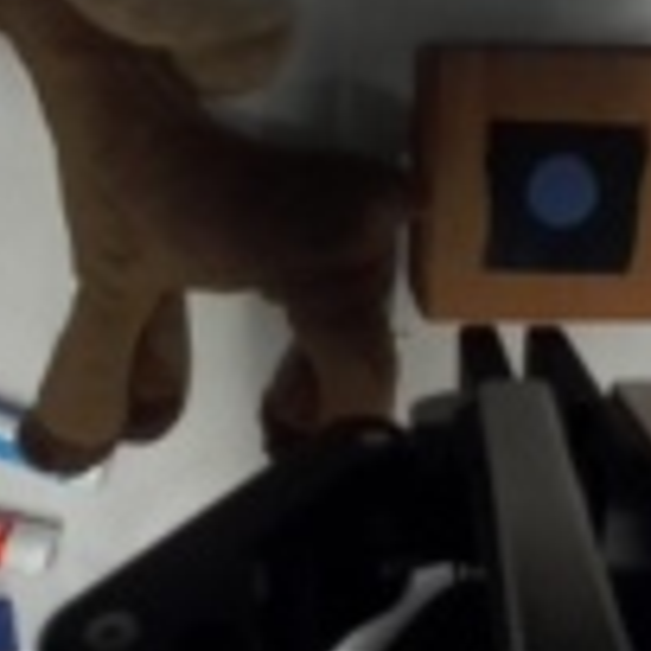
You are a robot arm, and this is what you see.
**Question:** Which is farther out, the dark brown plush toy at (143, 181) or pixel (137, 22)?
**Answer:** The dark brown plush toy at (143, 181), I'd say.

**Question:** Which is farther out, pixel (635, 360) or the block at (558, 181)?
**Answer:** Pixel (635, 360), I'd say.

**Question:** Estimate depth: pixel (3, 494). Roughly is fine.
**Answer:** Approximately 0.31m.

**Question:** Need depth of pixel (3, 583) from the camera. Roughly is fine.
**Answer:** That's 0.33m.

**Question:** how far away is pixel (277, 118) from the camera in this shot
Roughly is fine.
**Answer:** Around 0.27m.

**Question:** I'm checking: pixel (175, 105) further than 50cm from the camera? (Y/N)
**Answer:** N.

